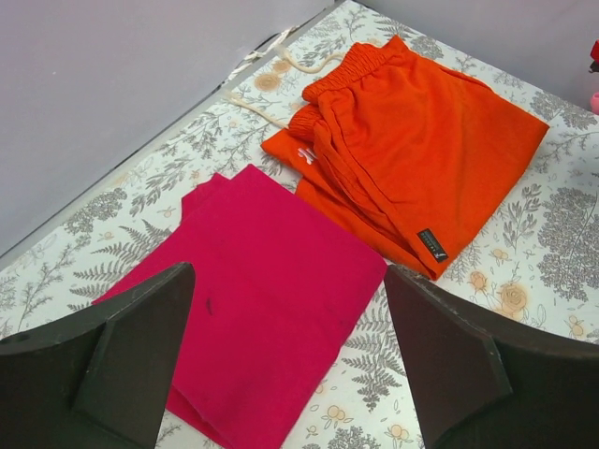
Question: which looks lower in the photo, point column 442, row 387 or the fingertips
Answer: point column 442, row 387

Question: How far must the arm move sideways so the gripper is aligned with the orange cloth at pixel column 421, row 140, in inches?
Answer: right 6 inches

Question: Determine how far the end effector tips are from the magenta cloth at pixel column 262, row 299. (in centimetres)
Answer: approximately 24 centimetres

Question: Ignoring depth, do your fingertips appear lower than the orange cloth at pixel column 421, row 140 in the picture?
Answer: yes

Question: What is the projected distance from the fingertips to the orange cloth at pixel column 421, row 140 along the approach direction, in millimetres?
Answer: approximately 286 millimetres

